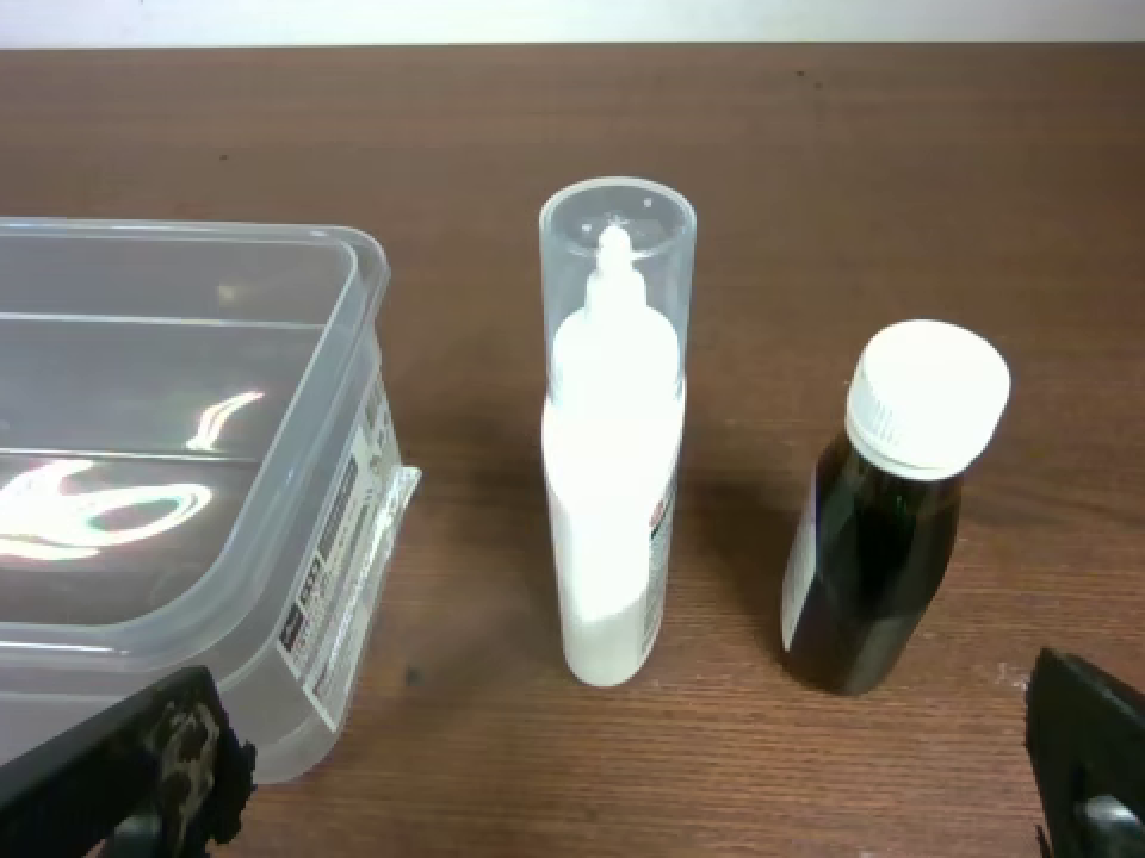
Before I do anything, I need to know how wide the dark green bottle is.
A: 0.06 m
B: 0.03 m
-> B: 0.03 m
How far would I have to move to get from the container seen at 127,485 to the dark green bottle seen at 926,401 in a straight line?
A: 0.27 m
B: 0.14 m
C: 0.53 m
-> A: 0.27 m
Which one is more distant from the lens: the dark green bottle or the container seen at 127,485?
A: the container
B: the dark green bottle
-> A: the container
